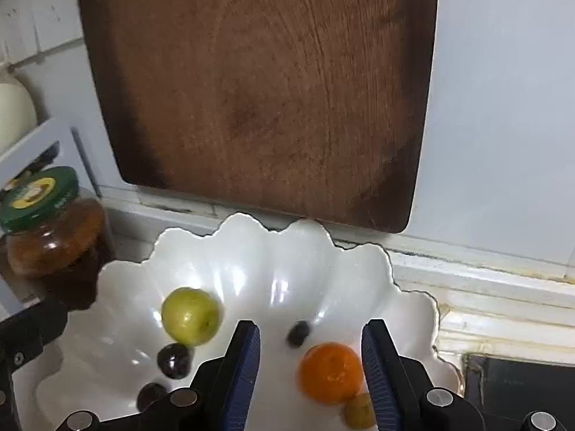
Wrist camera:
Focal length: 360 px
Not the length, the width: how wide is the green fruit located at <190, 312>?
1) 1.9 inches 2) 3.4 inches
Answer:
1
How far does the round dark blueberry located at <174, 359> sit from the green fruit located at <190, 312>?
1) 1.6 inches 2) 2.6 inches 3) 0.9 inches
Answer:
1
